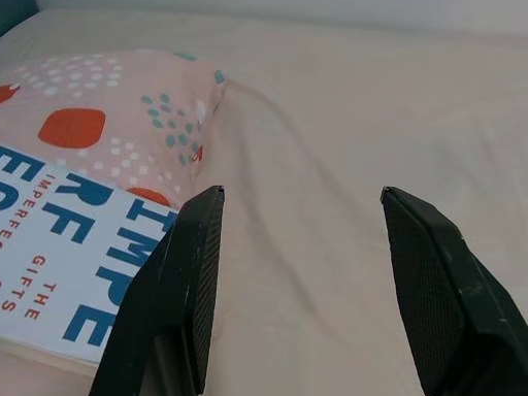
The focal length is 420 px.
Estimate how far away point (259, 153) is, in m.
0.59
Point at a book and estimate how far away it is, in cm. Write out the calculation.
Location: (42, 245)
Opposite edges: (2, 350), (69, 171)
Apparent size = √((69 - 2)² + (350 - 171)²) = 191 px
True size ≈ 13.9 cm
Distance from the camera = focal length · true size / apparent size = 420 · 13.9 / 191 = 30.6 cm
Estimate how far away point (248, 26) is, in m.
0.87
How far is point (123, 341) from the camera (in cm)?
6.4
